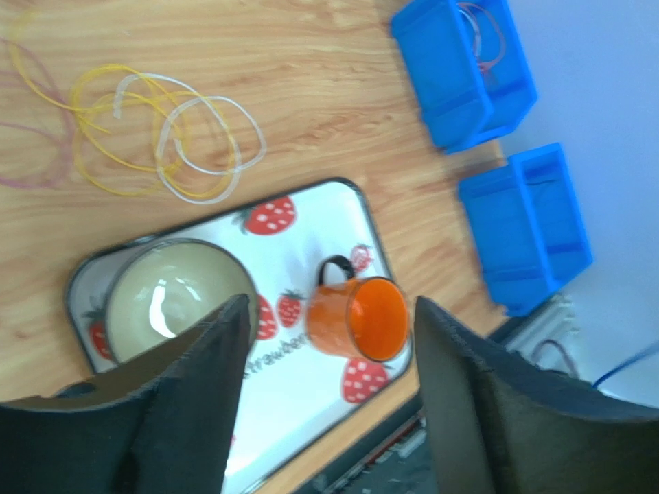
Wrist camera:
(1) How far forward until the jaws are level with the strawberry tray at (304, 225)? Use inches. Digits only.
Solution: 11.0
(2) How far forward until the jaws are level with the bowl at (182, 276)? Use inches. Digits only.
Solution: 6.2
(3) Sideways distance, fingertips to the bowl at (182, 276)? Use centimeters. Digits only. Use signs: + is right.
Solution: -13.8
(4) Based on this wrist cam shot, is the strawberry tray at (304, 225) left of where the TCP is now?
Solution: yes
